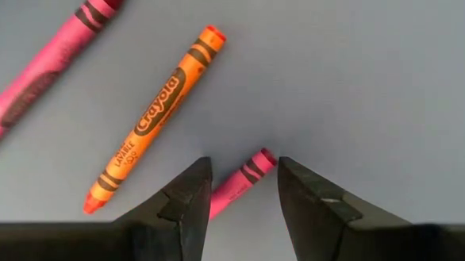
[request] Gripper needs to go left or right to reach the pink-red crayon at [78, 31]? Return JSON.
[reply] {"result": "left"}
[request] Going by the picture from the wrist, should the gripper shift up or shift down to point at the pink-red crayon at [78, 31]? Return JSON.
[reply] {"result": "up"}
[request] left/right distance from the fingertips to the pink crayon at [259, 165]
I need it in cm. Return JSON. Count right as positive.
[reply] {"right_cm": 0.5}
